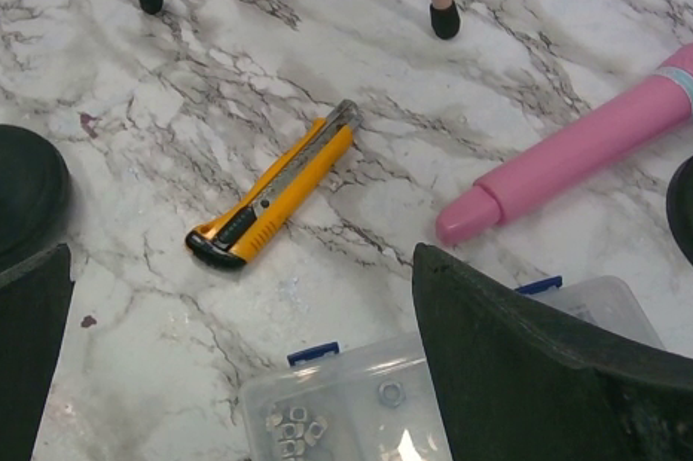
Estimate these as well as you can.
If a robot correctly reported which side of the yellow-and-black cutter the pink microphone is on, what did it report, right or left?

right

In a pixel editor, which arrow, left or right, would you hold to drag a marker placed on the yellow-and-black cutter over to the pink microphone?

right

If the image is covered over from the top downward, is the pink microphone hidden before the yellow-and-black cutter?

yes

